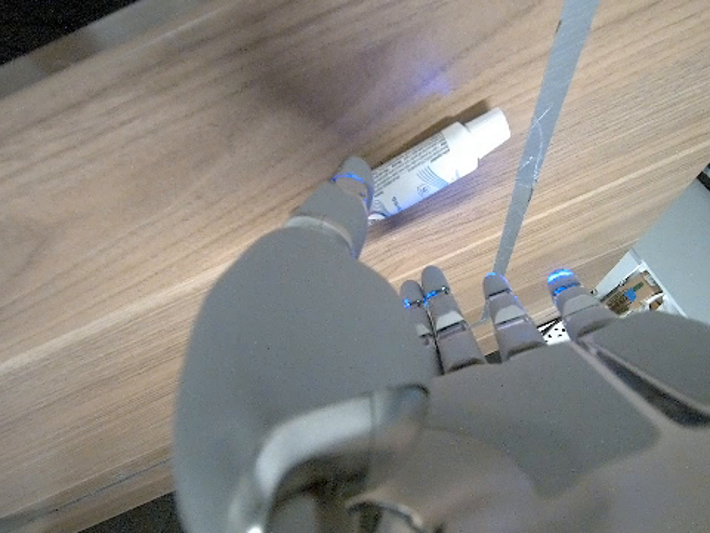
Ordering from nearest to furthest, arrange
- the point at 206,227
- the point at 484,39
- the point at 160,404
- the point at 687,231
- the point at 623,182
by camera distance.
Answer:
the point at 484,39
the point at 206,227
the point at 623,182
the point at 160,404
the point at 687,231

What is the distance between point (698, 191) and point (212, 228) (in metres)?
2.075

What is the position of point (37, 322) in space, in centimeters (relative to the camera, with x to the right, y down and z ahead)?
(-18.2, 3.0, 20.4)

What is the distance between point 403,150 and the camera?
180 mm

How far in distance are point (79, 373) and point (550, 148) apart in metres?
0.372

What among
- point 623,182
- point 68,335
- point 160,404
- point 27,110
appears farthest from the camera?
point 160,404

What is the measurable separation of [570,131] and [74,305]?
1.047 ft

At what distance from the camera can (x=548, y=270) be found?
0.401 meters

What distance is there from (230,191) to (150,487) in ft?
2.418

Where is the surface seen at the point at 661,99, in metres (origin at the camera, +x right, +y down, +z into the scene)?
(0.206, -0.102, 0.209)

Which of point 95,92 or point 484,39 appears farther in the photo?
point 484,39

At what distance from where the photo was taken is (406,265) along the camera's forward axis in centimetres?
28.1

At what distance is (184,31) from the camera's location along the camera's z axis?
116mm

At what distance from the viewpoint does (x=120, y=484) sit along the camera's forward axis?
0.576m

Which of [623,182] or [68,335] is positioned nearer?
[68,335]

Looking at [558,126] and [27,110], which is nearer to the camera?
[27,110]

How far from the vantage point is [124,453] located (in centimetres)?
44.7

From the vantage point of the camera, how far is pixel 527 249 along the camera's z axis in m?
0.333

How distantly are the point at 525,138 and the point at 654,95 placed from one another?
0.093 meters

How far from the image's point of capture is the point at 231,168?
0.526ft

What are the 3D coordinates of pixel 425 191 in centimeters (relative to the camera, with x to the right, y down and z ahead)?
(3.8, -3.6, 17.5)

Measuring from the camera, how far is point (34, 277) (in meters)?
0.178

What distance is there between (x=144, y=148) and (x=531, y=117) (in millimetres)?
198
